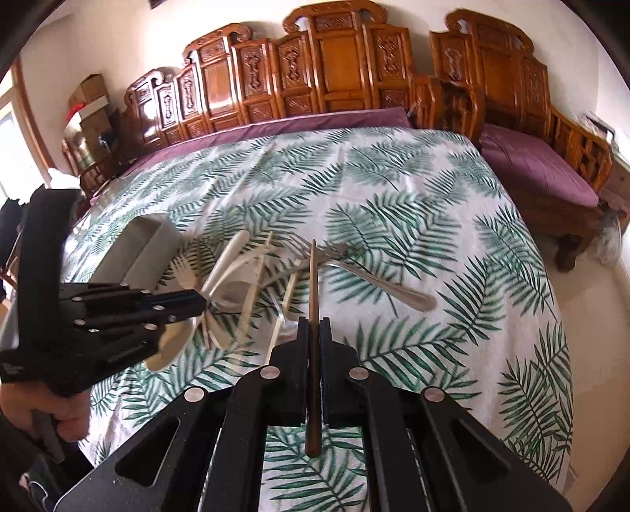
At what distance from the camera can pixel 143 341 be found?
0.353 feet

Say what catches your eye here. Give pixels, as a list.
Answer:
- brown chopstick (312, 284)

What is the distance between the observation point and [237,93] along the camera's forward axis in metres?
1.049

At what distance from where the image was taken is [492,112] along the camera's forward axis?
2.474 feet

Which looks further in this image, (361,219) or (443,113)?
(443,113)

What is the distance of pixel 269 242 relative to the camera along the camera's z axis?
1.023 feet

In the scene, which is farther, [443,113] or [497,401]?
[443,113]

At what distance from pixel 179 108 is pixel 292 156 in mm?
1339

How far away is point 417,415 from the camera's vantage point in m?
0.064

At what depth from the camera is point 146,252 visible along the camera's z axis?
0.907 feet

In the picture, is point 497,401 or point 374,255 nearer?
point 497,401

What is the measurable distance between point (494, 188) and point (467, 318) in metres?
0.273

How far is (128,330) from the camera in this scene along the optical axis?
108 millimetres

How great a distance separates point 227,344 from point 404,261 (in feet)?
0.684

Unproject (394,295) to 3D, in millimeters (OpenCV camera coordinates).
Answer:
(81, 29, 233)

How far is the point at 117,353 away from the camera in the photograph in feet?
0.291

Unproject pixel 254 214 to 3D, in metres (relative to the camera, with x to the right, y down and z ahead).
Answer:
(-0.090, -0.079, 0.358)

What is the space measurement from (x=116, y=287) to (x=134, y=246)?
0.264 meters
